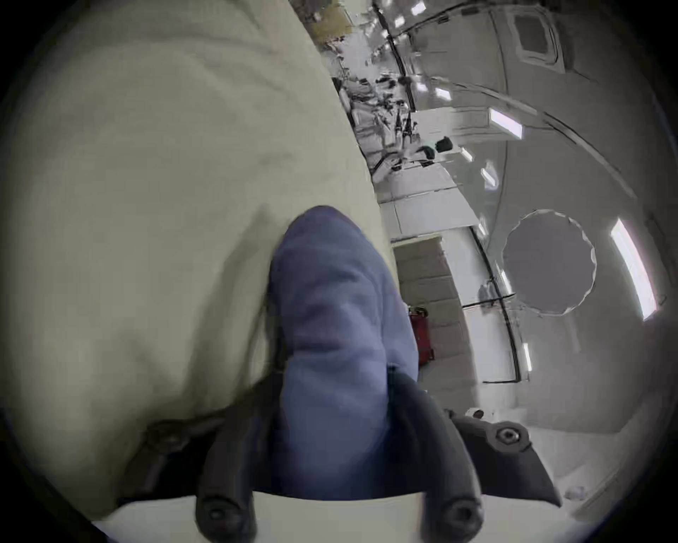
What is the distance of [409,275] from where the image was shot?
1198 millimetres

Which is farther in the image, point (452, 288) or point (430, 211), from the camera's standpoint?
point (430, 211)

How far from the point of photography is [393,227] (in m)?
3.014

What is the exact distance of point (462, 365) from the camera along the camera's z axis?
31.04 inches

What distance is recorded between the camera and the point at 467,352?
0.817 meters

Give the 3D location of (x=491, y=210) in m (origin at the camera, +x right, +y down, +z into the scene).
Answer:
(6.629, -2.664, 6.862)

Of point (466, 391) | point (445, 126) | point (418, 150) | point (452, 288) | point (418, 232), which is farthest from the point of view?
point (445, 126)

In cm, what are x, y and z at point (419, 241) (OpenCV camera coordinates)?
(56.4, -21.4, 133.3)

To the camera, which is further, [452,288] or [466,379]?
[452,288]

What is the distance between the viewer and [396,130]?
7.238 ft

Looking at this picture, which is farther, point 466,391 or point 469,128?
point 469,128

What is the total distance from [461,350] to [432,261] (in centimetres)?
58.0

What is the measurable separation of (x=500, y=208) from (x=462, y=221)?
605.0 cm

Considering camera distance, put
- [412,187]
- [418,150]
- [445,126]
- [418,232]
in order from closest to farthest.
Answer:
[418,150], [418,232], [412,187], [445,126]

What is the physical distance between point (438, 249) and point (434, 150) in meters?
1.616

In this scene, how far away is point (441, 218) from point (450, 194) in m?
0.641

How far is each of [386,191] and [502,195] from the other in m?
5.871

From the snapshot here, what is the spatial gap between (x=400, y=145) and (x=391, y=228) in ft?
4.255

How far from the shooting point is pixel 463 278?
6.445m

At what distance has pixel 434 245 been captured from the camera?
1.266 m

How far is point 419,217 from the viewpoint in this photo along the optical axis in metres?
2.926

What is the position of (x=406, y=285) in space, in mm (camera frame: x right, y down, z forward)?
(404, 81, 1166)

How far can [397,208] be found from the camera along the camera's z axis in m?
3.238
